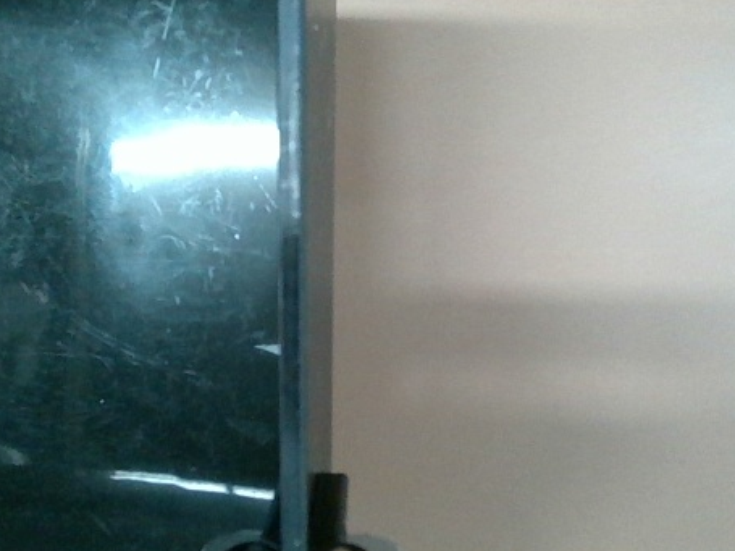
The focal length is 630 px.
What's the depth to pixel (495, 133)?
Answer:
295 mm
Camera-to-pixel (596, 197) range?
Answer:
299 mm
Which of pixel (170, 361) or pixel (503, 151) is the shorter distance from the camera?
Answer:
Pixel (170, 361)
